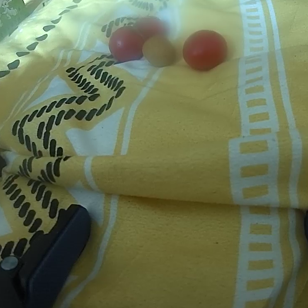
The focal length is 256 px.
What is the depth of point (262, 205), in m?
0.094
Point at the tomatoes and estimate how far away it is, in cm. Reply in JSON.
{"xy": [126, 44], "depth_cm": 18.1}
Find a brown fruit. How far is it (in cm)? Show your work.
Location: (158, 51)
Endpoints: (143, 55), (176, 47)
Size in the image = sqrt((176 - 143)^2 + (55 - 47)^2) = 34 px
True size: about 2.4 cm
Distance = focal length * true size / size in the image = 256 * 2.4 / 34 = 18.1 cm
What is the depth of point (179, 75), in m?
0.162
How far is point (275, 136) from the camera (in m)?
0.094
